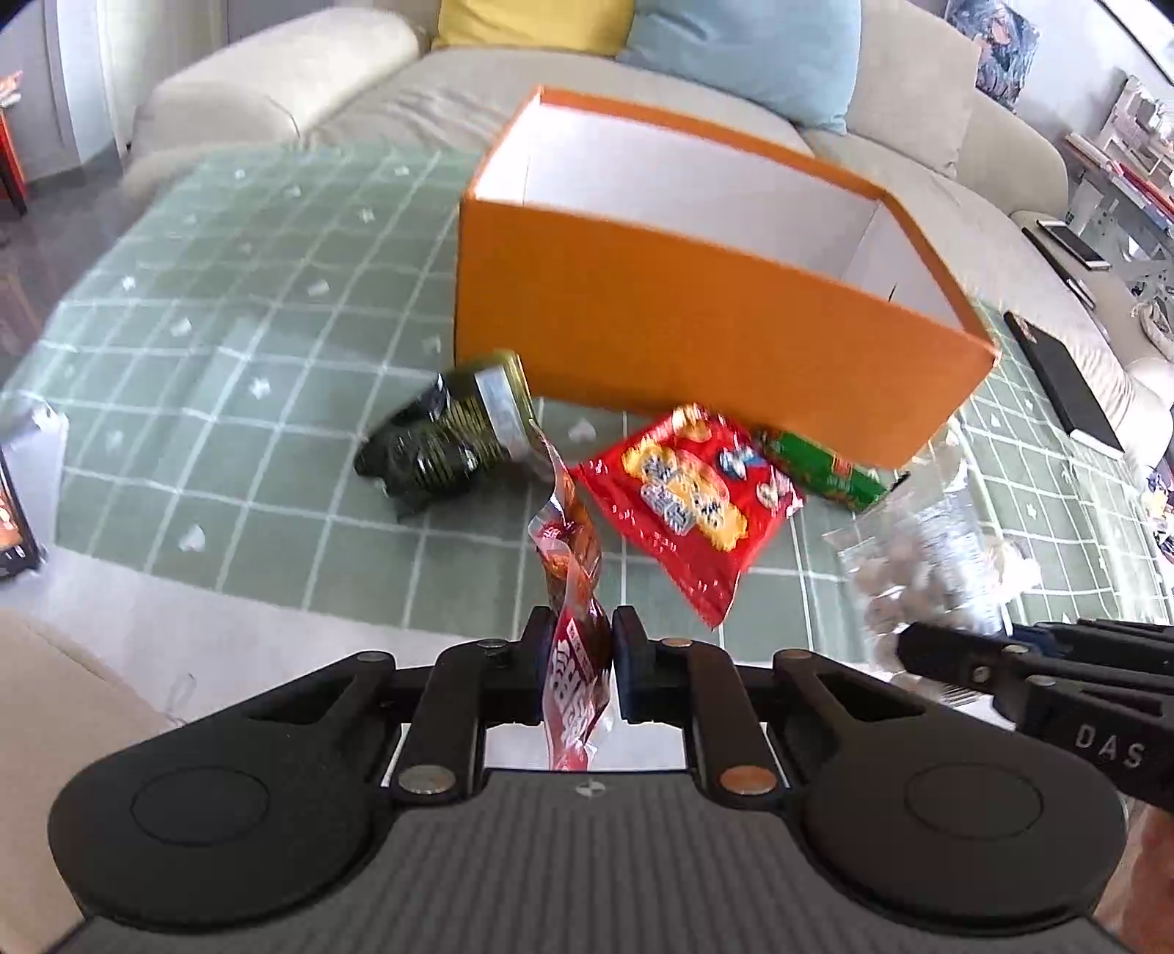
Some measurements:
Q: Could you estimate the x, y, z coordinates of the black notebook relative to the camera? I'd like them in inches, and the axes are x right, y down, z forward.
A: (22.8, -7.1, 20.0)
